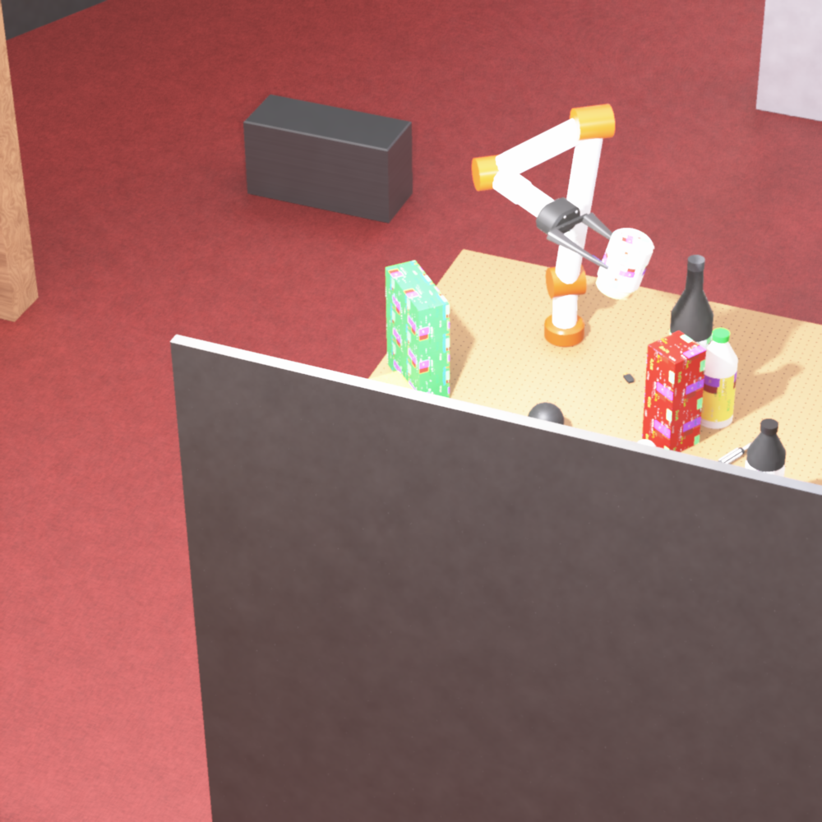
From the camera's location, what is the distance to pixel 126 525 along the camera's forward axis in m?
5.222

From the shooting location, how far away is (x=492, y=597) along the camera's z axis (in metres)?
3.504

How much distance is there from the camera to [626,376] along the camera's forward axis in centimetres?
428.0

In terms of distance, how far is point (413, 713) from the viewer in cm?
371.8

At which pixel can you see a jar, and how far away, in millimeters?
(625, 263), 3896 millimeters

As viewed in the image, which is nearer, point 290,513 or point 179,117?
point 290,513

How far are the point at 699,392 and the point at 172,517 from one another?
1611 millimetres

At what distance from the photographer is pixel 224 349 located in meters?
3.449

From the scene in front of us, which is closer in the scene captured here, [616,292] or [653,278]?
[616,292]

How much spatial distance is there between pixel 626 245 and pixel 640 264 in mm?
42

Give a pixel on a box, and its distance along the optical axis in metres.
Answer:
[417,329], 4.117 metres

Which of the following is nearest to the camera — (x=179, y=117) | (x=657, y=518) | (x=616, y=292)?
(x=657, y=518)

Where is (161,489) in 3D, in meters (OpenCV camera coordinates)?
(-0.573, 0.180, 5.327)

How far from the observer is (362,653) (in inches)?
145.05

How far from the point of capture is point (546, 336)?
172.28 inches

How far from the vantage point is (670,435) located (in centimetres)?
405.9

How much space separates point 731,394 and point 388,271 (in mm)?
653

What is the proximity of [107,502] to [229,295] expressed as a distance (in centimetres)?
88.1

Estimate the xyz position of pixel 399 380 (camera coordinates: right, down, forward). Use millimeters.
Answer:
(-20, -55, 4220)
